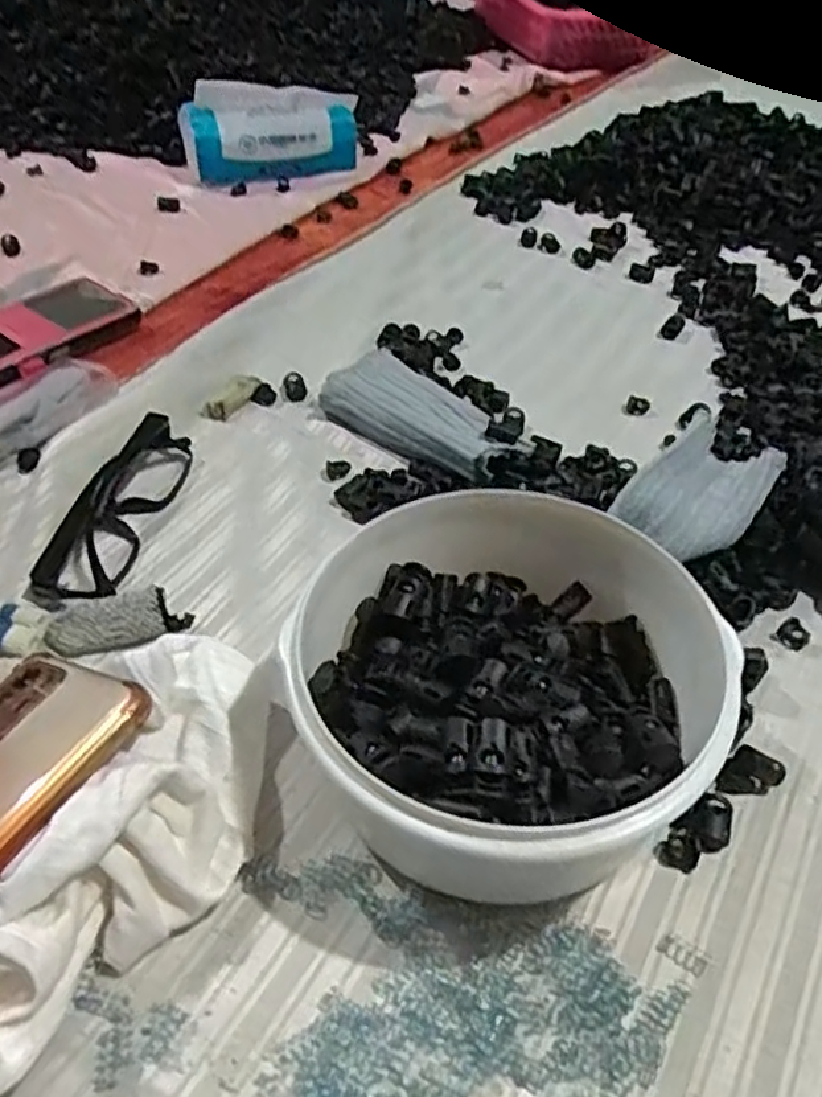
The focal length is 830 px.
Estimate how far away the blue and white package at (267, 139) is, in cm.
80.6
